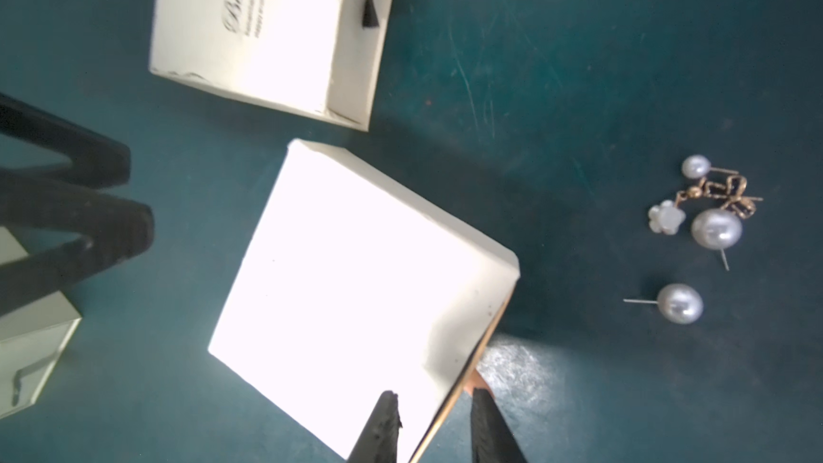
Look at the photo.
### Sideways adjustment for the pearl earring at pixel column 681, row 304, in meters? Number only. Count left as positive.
-0.096

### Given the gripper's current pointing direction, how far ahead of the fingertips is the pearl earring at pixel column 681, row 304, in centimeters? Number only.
3.3

